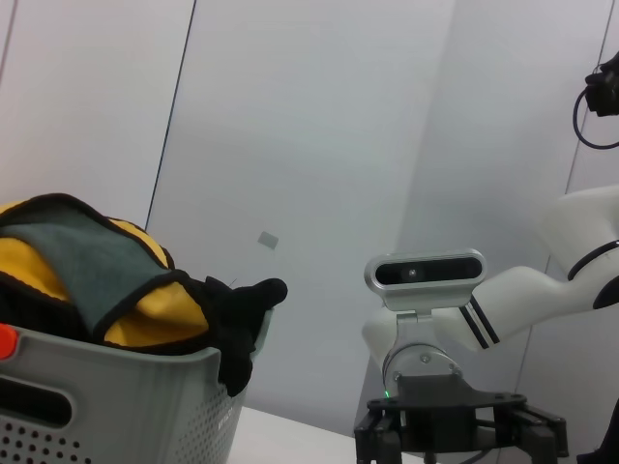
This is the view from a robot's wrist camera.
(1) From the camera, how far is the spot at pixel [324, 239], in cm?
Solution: 91.8
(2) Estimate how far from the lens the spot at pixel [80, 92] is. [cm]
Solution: 66.5
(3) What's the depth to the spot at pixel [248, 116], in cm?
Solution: 91.6
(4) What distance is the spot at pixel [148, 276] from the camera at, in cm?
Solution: 48.3
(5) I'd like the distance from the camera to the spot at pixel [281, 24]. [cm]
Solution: 90.8
